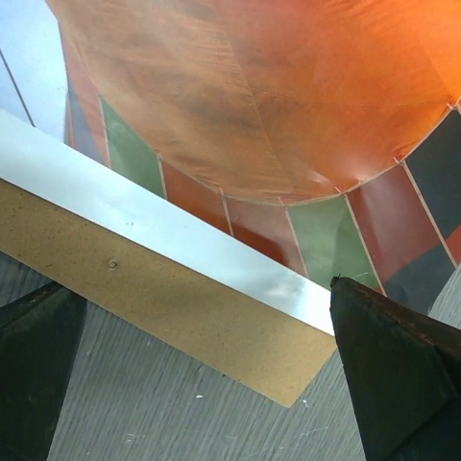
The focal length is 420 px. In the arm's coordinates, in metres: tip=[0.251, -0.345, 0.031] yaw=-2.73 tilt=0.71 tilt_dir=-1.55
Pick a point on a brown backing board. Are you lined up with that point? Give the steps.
Brown backing board: pixel (230, 330)
Where the gripper would land if it went straight down: (206, 282)
Gap right in the image ≈ 0.010 m
Gap up in the image ≈ -0.022 m
Image right, in the arm's axes = (cos(yaw), sin(yaw)) = (cos(-2.73), sin(-2.73)) = (-0.916, -0.400)
Image up, in the arm's axes = (-sin(yaw), cos(yaw)) = (0.400, -0.916)
Move = gap right · image right + gap up · image up = 0.010 · (-0.916, -0.400) + (-0.022) · (0.400, -0.916) = (-0.018, 0.016) m
Goal = tip + move = (0.251, -0.345) + (-0.018, 0.016) = (0.233, -0.329) m
Length of the move = √((-0.018)² + 0.016²) = 0.024 m
Lined up (within 0.02 m)? 0.024 ≥ 0.02, so no
